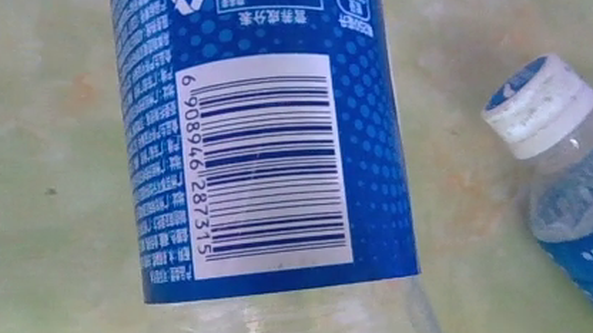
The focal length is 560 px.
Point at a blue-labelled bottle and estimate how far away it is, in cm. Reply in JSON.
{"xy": [258, 93], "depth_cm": 8.3}
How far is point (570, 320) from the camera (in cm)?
21.4
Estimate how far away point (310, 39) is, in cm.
8.5
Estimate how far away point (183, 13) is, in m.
0.088
